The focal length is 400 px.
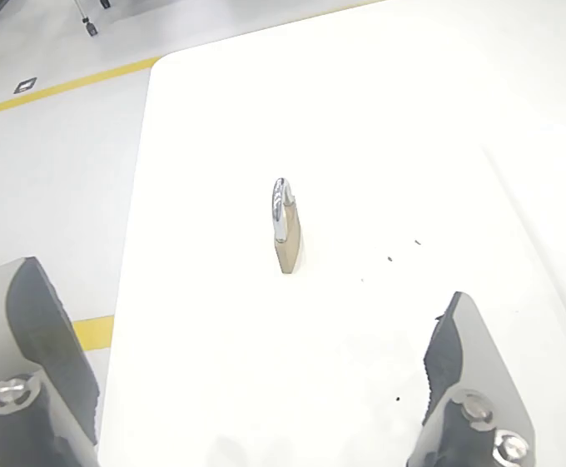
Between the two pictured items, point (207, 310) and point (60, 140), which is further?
point (60, 140)

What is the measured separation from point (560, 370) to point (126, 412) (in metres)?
0.26

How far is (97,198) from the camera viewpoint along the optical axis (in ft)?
4.76

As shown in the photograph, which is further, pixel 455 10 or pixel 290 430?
pixel 455 10

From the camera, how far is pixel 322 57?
1.461ft

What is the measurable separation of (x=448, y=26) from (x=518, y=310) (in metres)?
0.33

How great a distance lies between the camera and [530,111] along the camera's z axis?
1.140 feet

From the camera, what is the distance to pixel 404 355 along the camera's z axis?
24.0 cm

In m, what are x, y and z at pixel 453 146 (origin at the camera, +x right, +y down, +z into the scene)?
(0.138, -0.069, 0.337)

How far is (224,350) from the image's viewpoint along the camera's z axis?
0.849 feet

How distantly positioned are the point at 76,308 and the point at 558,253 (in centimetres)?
120.5

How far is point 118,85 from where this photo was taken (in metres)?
1.94

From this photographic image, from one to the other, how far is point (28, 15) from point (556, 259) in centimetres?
360.6

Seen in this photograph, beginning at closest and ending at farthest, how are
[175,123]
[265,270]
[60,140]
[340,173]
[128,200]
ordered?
[265,270] < [340,173] < [175,123] < [128,200] < [60,140]

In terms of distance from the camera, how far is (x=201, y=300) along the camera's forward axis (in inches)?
11.27

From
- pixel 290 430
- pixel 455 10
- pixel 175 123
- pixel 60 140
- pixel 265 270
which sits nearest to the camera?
pixel 290 430

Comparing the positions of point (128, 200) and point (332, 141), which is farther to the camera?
point (128, 200)

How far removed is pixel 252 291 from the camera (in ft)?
0.93

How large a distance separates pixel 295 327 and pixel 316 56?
315 mm

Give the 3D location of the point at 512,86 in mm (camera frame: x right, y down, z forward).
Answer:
(202, -129, 370)

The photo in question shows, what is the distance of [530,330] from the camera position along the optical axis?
0.777ft

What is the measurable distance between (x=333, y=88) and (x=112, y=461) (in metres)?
0.37

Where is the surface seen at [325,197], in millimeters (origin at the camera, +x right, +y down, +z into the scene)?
(34, -28, 326)
